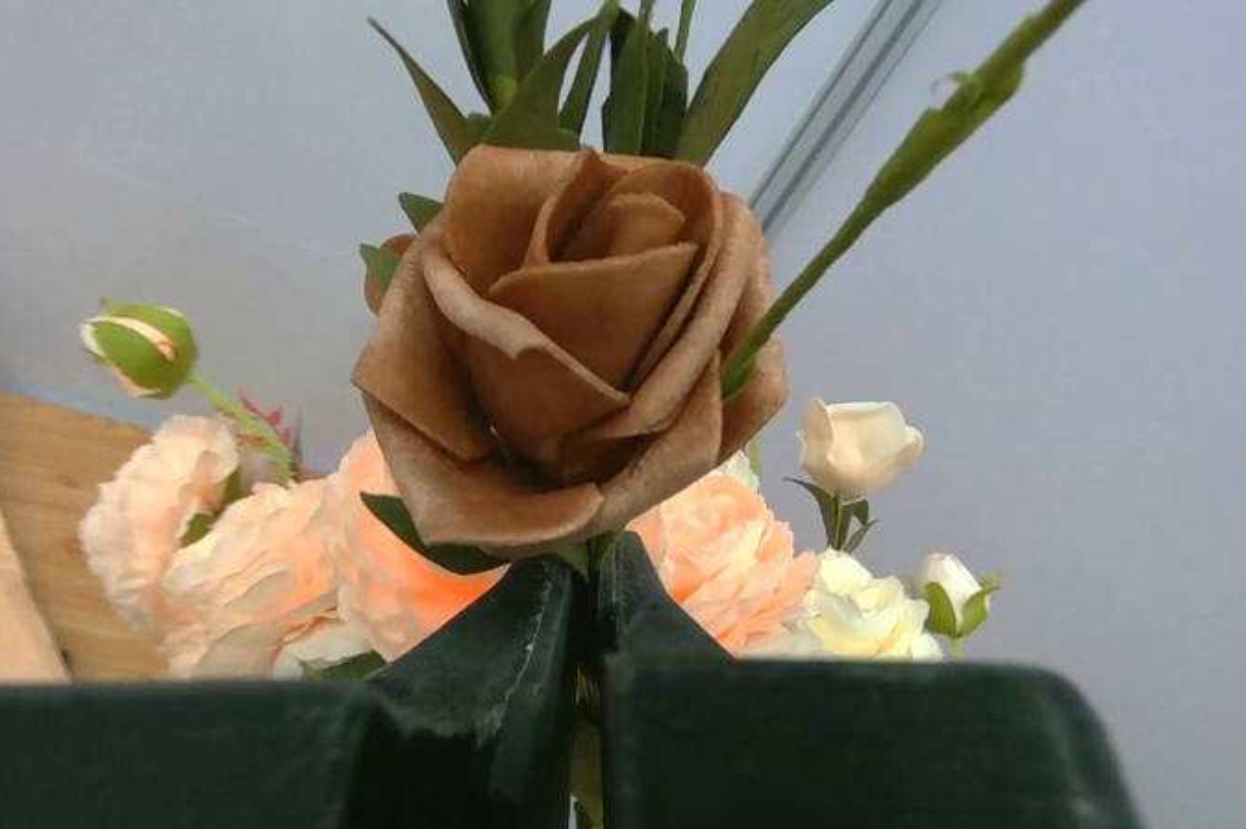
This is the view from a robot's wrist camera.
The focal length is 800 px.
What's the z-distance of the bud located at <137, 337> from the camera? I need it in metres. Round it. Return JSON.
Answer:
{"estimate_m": 0.23}
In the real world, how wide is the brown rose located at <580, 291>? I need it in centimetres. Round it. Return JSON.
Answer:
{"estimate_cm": 5}
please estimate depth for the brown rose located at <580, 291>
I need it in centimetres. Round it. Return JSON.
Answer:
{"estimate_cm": 9}
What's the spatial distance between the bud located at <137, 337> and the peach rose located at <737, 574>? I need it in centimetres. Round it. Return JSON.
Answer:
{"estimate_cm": 18}
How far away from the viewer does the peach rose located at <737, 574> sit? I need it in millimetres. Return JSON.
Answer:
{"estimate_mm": 185}
